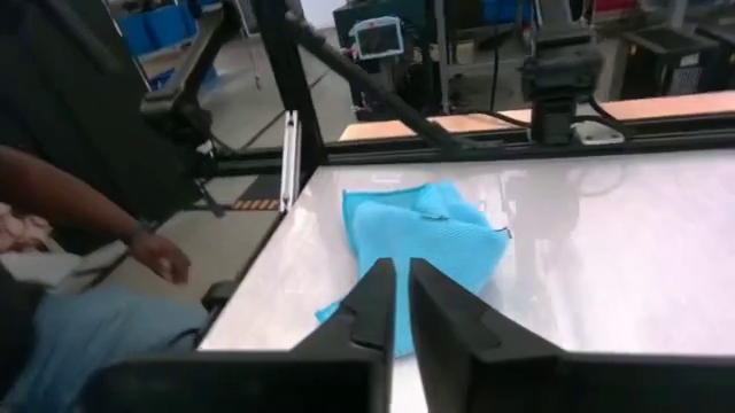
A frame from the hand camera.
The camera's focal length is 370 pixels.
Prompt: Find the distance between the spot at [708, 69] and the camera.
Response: 159.7 cm

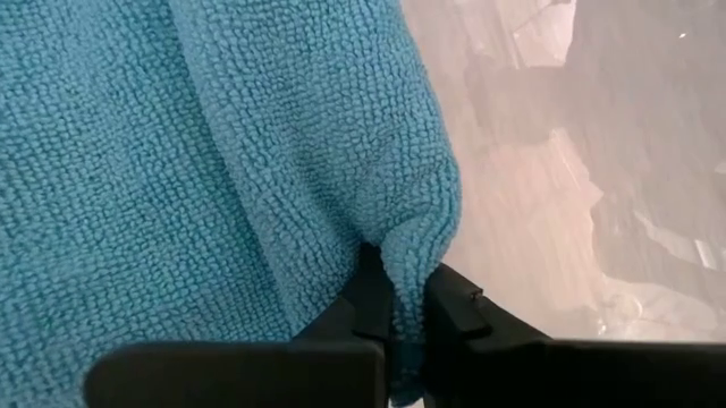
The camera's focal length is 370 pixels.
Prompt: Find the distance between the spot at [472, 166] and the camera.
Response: 12.9 cm

